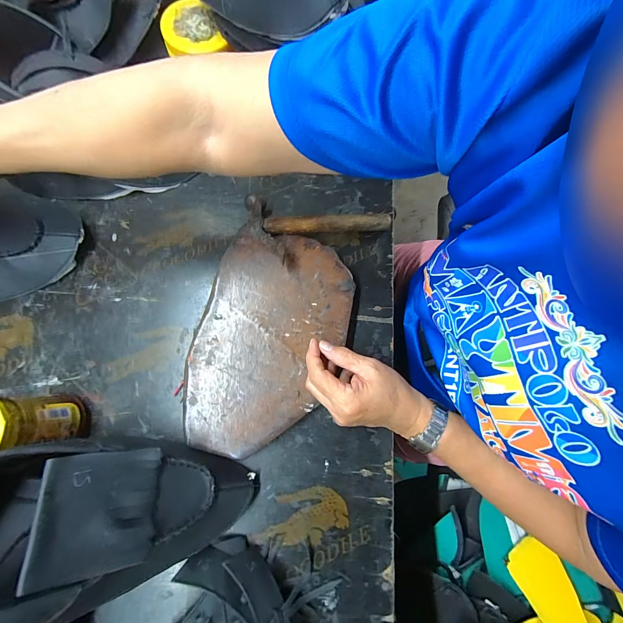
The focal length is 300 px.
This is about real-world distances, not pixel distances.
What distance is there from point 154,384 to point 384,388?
0.271 metres

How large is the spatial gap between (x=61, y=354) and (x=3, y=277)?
0.118 metres

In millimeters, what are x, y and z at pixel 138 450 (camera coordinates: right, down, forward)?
(-150, 120, 268)

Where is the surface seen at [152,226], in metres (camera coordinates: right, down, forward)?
(-0.219, -0.117, 0.424)

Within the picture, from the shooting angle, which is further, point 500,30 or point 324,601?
point 324,601

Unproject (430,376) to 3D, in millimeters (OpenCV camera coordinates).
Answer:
(154, 84, 389)

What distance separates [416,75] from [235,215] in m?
0.309

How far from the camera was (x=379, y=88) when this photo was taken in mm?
177

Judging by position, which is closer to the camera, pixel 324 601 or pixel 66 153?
pixel 66 153

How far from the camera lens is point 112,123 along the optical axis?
0.245 m

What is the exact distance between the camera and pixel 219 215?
426 mm

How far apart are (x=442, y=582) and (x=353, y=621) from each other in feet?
0.721

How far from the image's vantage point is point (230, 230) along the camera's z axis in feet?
1.387

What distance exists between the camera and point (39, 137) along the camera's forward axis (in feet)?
0.841

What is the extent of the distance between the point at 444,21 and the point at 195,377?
1.178 ft

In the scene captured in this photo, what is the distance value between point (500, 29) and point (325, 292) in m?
0.272

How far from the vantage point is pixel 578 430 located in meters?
0.192

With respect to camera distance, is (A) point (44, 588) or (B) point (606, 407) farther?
(A) point (44, 588)

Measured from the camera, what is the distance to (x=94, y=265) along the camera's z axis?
0.410 m

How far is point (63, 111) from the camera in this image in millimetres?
249

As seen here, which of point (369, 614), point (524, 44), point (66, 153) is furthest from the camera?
point (369, 614)

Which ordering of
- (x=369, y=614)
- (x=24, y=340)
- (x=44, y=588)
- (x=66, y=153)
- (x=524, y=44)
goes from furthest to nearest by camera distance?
(x=24, y=340), (x=369, y=614), (x=66, y=153), (x=44, y=588), (x=524, y=44)

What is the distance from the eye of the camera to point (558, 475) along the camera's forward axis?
8.52 inches
